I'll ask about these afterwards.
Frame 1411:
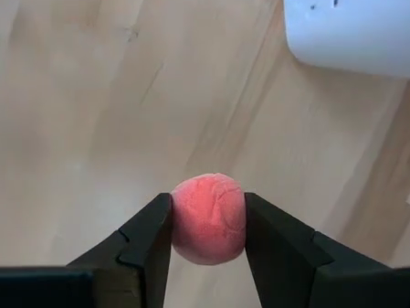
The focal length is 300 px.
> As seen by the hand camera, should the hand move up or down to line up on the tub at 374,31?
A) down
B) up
B
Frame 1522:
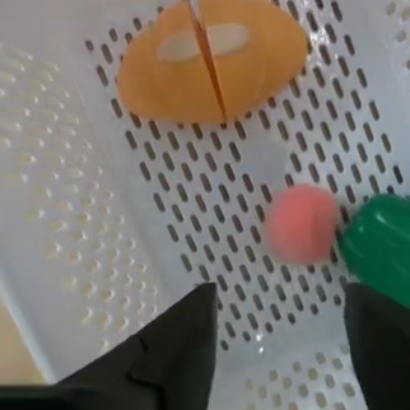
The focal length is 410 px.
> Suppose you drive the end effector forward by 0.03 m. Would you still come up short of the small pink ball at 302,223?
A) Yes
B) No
A
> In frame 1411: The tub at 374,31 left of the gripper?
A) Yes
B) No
B
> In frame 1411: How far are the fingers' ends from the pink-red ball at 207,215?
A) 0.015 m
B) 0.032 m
A
